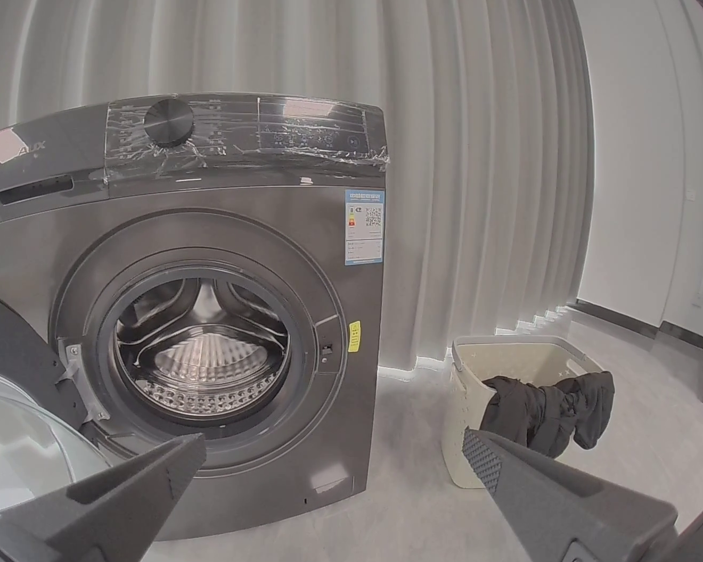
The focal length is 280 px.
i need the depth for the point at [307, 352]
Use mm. 425 mm
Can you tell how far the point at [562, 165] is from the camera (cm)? 139 cm
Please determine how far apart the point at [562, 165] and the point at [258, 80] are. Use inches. 67 in
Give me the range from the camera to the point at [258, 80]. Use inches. 26 in
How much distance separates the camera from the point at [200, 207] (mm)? 303 mm
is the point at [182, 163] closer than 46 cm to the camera yes
